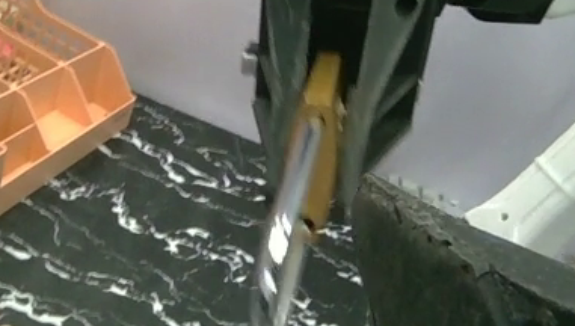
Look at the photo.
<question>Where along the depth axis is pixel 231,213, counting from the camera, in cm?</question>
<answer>Its depth is about 75.5 centimeters.</answer>
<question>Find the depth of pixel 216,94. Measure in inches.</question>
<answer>Maybe 35.4 inches.</answer>
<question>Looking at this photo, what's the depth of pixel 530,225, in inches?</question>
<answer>22.9 inches from the camera.</answer>
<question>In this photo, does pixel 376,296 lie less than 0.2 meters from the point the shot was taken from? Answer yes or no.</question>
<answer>Yes.</answer>
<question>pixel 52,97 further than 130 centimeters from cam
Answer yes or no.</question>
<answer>No.</answer>
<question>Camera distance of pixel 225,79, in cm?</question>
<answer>About 88.7 centimeters.</answer>
